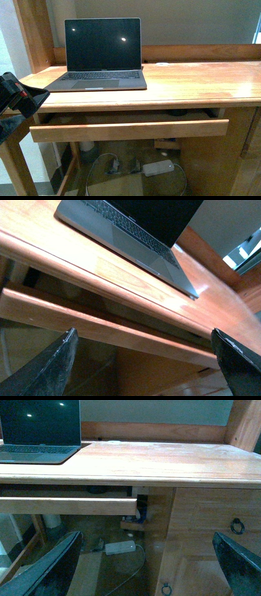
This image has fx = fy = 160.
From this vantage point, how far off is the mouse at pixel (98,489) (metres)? 0.394m
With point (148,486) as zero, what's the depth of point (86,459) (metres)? 0.112m
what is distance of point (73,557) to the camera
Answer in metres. 0.088m
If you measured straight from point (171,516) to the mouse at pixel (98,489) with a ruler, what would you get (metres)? 0.210m
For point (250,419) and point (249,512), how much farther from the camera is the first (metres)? 0.196m
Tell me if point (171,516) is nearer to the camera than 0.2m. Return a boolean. false
